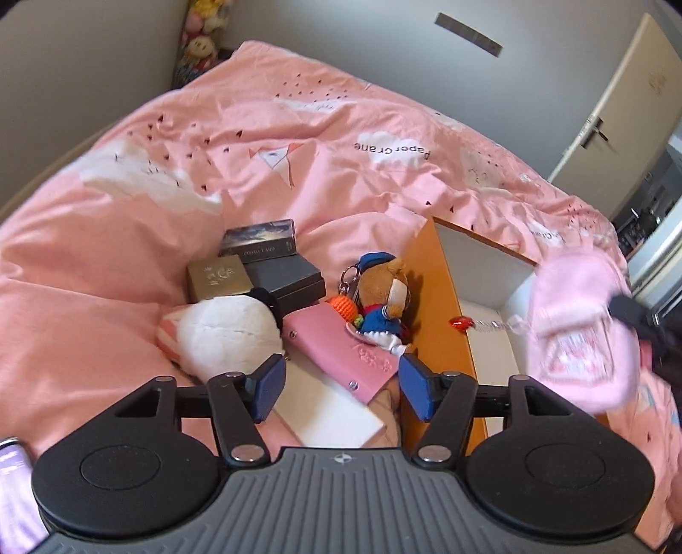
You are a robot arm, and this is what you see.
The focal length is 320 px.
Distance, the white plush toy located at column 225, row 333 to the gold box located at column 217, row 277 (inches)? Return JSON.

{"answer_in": 3.9}

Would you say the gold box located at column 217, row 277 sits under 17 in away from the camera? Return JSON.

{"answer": true}

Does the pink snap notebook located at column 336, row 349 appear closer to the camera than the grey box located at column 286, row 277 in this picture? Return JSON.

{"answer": true}

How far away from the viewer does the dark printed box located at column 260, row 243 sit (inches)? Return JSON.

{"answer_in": 13.9}

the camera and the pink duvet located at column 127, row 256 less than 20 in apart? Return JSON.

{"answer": true}

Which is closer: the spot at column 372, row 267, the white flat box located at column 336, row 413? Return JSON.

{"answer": "white flat box located at column 336, row 413"}

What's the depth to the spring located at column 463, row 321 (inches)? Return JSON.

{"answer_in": 10.3}

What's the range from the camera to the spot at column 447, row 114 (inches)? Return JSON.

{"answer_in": 69.3}

